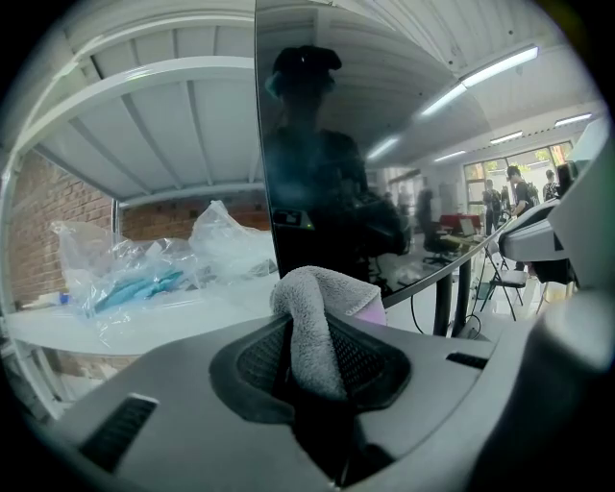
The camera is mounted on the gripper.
<question>How far is the clamped cloth at [310, 316] from where the picture was taken? Say it as you would aloud.</question>
<answer>ten centimetres</answer>
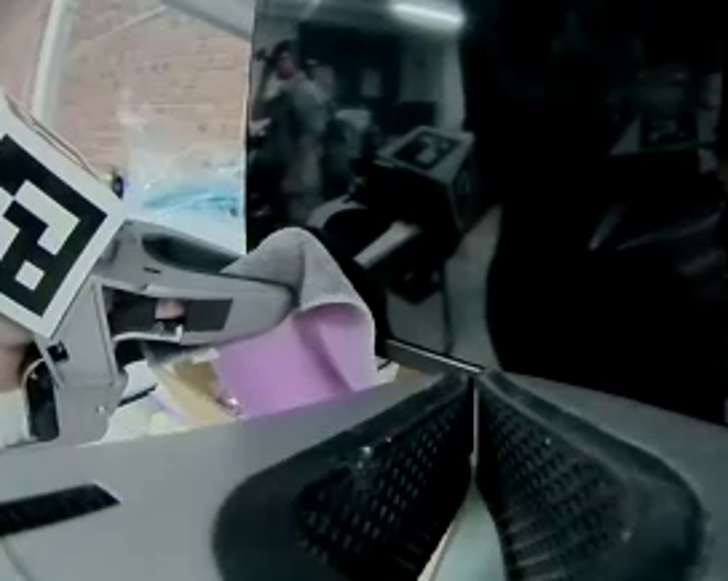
<question>How far is the point at [384, 239] from where the picture was taken? Say it as you would aloud.</question>
<answer>twenty-three centimetres</answer>
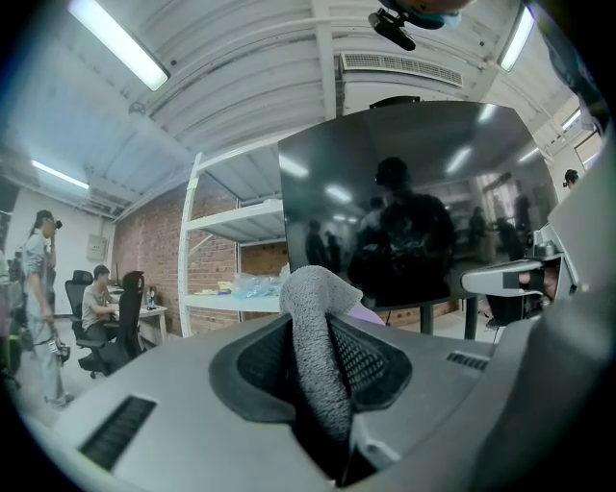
<question>How far is the point at [192, 283] from where the picture was taken? Say it as you would aloud.</question>
<answer>one hundred thirty-three centimetres</answer>
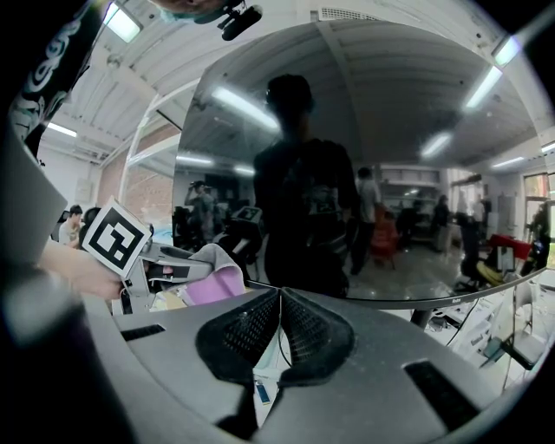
<question>How far is the point at [185, 224] from where the picture was taken? Say it as you would aloud.</question>
<answer>twenty-eight centimetres</answer>
